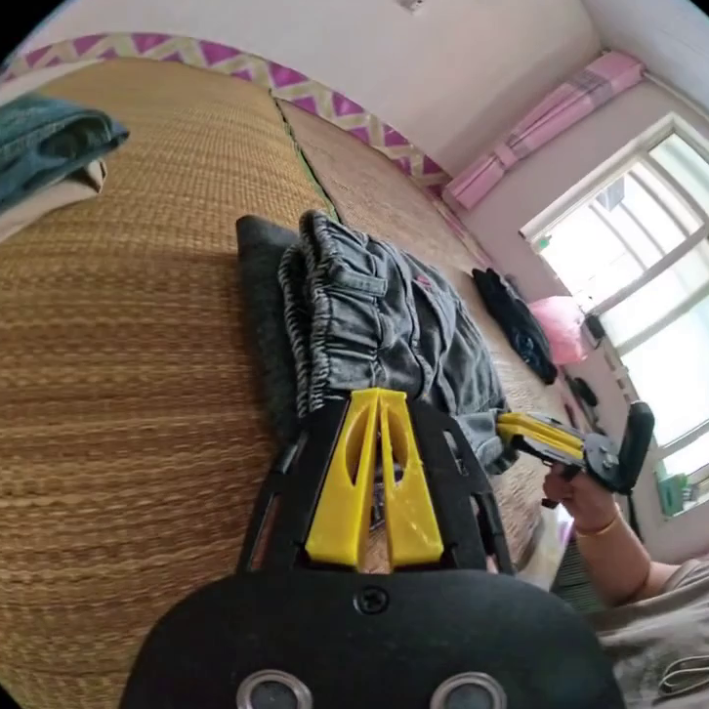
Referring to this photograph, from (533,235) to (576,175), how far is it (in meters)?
0.758

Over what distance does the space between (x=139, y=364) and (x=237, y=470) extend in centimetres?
11.6

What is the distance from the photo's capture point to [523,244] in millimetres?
2142

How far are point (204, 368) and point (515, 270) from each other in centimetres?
267.3

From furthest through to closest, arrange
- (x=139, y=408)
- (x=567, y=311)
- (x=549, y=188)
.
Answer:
(x=549, y=188), (x=567, y=311), (x=139, y=408)

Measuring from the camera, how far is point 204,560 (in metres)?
0.135

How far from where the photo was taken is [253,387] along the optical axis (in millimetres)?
235

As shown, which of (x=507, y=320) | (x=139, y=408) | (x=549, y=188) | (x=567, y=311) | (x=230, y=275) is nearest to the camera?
(x=139, y=408)

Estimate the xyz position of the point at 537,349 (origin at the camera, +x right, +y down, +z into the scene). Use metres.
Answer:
(0.734, -0.038, 0.962)

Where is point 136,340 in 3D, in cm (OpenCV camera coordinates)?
(-18.3, -1.7, 19.2)

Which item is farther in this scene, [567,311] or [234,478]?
[567,311]

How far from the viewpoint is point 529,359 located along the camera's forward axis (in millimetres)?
960

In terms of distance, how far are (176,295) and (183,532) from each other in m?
0.208

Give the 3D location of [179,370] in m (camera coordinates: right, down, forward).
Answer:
(-0.145, 0.010, 0.204)

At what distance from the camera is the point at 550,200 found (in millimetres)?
1914

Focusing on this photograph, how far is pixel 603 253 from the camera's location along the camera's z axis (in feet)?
5.692

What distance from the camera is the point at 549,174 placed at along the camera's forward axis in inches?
73.57

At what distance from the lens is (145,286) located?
22.2 centimetres

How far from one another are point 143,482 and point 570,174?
3137 millimetres

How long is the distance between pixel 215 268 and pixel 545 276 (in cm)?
259.4

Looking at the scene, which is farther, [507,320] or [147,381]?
[507,320]

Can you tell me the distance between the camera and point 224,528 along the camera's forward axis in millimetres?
156

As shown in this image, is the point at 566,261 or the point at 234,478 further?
the point at 566,261
